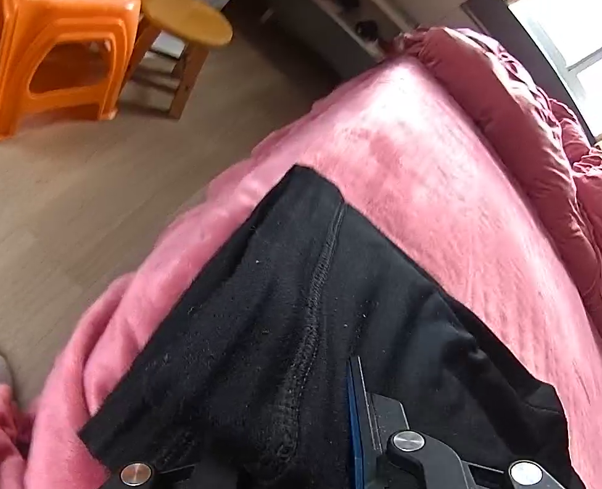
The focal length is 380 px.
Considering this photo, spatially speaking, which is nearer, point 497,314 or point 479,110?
point 497,314

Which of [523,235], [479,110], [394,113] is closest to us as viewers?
[394,113]

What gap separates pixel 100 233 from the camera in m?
0.614

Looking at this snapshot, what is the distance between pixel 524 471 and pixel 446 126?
2.276 feet

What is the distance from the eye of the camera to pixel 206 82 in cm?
102.7

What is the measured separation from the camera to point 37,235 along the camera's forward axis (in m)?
0.527

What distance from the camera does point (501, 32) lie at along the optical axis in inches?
53.23

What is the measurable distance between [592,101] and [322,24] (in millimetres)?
1459

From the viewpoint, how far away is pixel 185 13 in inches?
28.59

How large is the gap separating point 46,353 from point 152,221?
0.327 metres

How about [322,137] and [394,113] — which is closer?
[322,137]

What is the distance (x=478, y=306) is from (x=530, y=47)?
5.308ft

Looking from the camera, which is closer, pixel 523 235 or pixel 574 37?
pixel 523 235

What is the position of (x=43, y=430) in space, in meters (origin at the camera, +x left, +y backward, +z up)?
(0.101, -0.108, -0.067)

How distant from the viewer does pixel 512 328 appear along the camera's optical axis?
400 mm

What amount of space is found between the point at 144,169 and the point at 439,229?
24.02 inches

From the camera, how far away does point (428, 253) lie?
1.111 ft

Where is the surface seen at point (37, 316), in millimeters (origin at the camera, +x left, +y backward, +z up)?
(407, -474, -99)

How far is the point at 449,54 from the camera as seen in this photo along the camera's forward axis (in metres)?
0.836

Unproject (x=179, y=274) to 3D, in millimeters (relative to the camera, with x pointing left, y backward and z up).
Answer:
(60, -182, -14)

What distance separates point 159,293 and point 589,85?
2.216 m

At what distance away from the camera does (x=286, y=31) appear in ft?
5.208

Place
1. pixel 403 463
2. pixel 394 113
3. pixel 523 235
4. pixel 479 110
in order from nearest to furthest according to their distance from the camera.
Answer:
pixel 403 463
pixel 394 113
pixel 523 235
pixel 479 110
